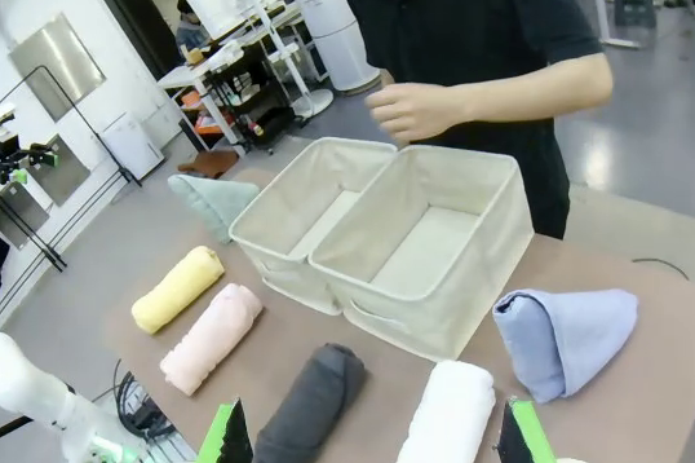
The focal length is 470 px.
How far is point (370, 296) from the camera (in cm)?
60.8
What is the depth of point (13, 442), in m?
2.353
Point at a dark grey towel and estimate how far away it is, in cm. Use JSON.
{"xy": [326, 389], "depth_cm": 61.4}
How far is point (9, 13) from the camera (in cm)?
267.2
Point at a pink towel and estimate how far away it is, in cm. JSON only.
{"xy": [233, 309], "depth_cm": 79.4}
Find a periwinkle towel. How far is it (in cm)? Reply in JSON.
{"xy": [561, 338], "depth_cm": 46.7}
